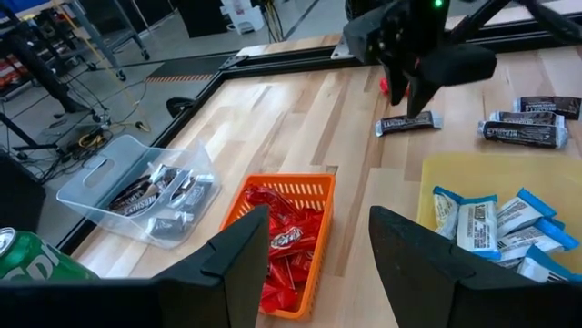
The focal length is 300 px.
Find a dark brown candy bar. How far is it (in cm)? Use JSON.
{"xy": [395, 124], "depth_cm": 42.4}
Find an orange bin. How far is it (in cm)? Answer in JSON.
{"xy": [306, 188], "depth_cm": 34.2}
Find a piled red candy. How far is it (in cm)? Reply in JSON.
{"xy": [294, 223], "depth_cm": 31.5}
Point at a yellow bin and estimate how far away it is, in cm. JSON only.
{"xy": [477, 174], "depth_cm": 29.2}
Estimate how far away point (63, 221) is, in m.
2.069
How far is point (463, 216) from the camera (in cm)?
27.6
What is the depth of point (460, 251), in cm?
7.1
